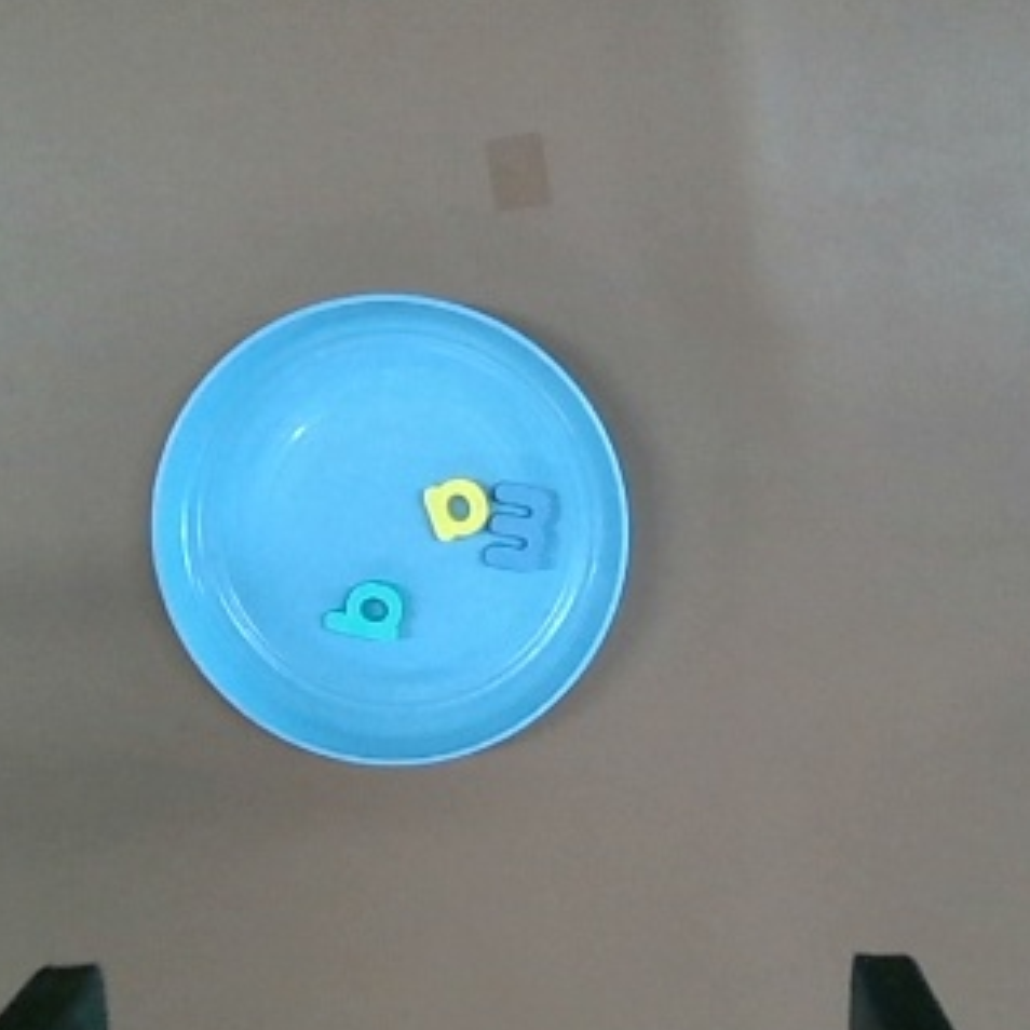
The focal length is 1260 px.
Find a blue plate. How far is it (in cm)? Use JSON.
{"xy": [383, 642], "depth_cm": 54.8}
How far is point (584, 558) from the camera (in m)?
0.541
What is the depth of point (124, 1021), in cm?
57.6
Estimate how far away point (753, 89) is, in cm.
52.3
